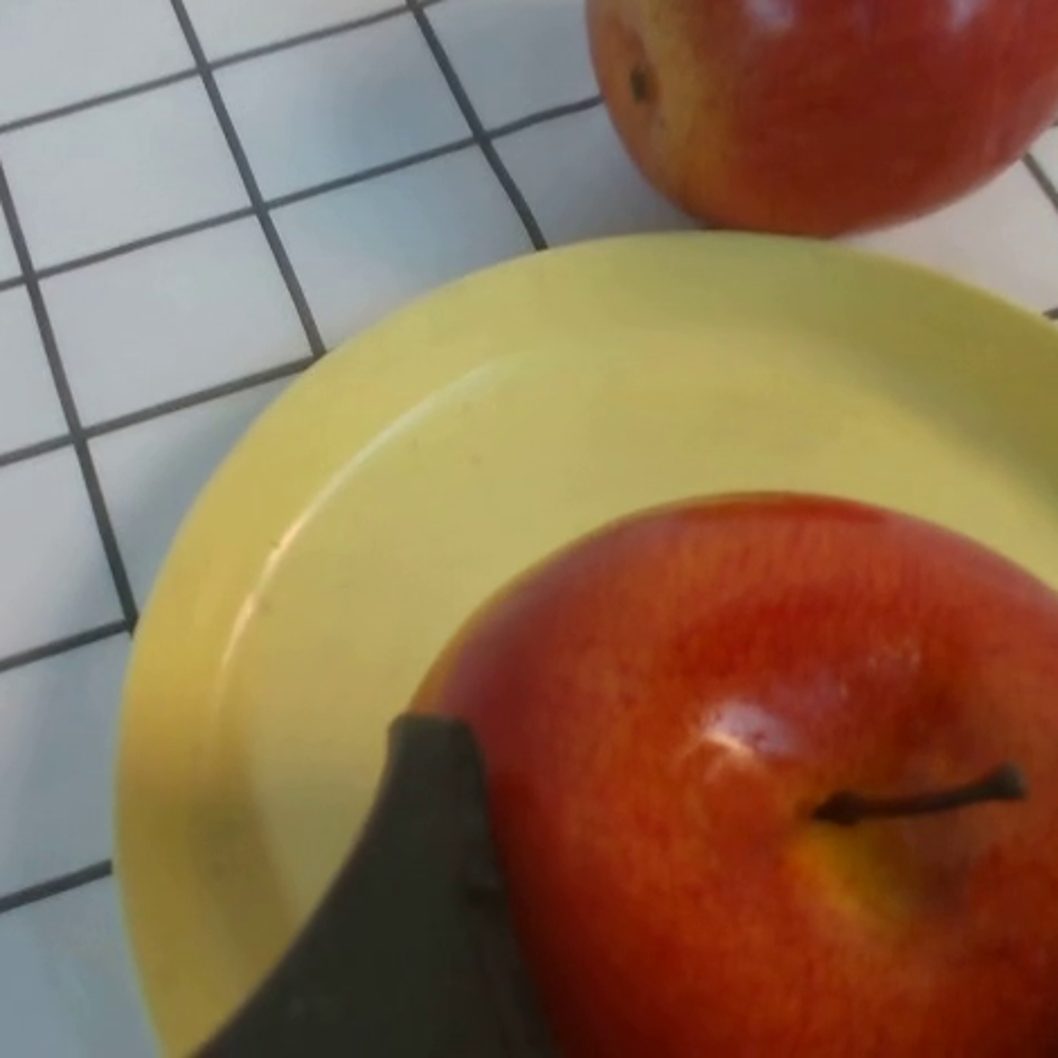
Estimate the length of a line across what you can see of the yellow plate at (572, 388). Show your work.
True span: about 17.3 cm
Edge pixels: (117, 773), (1016, 310)
Span in pixels = sqrt((1016 - 117)^2 + (773 - 310)^2) = 1011 px
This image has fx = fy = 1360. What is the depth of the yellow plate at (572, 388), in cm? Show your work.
Distance = focal length * true span / span in pixels = 1360 * 17.3 / 1011 = 23.3 cm
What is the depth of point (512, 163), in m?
0.286
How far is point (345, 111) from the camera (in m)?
0.298
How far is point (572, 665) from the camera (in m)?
0.104
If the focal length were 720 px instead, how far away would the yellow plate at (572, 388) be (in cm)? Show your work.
Distance = focal length * true span / span in pixels = 720 * 17.3 / 1011 = 12.3 cm
